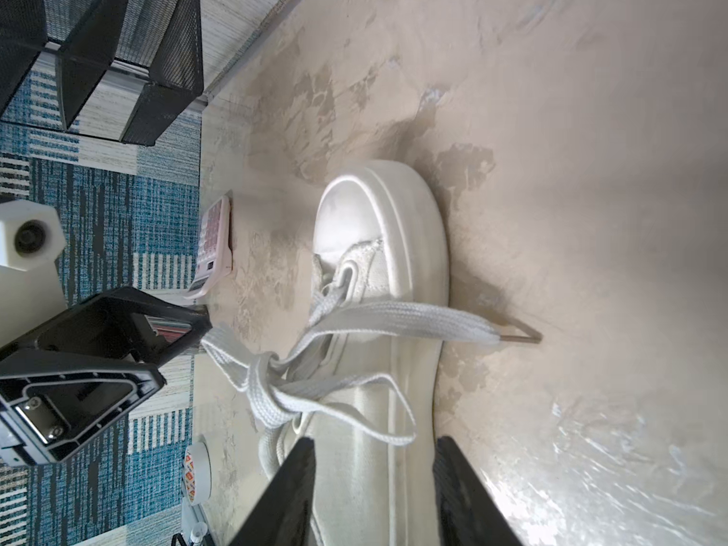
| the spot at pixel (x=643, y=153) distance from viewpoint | 0.12 m. |
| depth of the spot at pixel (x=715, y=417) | 0.10 m. |
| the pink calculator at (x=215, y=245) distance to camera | 0.48 m. |
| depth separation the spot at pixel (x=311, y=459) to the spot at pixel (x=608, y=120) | 0.04 m. |
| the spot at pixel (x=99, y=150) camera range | 0.61 m. |
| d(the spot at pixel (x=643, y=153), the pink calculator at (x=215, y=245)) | 0.48 m. |
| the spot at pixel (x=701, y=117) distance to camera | 0.11 m. |
